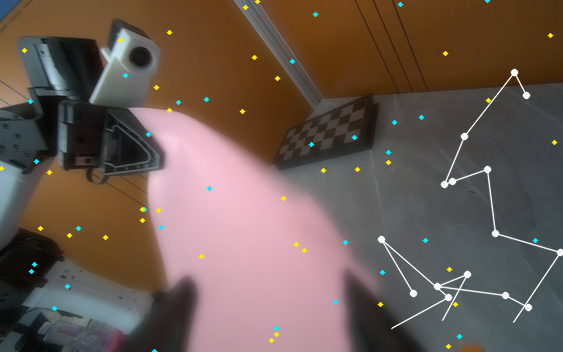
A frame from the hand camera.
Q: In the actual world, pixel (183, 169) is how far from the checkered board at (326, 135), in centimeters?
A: 46.7 centimetres
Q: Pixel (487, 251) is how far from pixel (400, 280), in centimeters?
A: 10.6 centimetres
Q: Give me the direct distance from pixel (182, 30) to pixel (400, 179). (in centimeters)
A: 70.3 centimetres
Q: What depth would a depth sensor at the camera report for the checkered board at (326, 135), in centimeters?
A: 58.4 centimetres
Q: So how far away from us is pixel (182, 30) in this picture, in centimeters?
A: 60.6 centimetres
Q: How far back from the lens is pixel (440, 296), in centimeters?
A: 28.1 centimetres
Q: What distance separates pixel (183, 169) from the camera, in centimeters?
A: 18.0 centimetres
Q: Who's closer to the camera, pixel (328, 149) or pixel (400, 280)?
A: pixel (400, 280)
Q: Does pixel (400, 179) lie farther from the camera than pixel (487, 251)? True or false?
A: true
